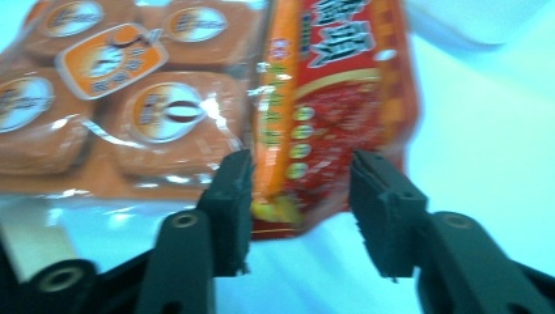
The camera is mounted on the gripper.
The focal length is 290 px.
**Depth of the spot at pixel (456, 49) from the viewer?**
roughly 20.1 cm

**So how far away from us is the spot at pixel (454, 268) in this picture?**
roughly 5.4 cm

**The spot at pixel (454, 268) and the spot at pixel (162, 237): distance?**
roughly 5.9 cm

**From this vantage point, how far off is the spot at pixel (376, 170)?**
roughly 8.4 cm

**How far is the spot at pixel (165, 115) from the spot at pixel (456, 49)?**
roughly 20.1 cm

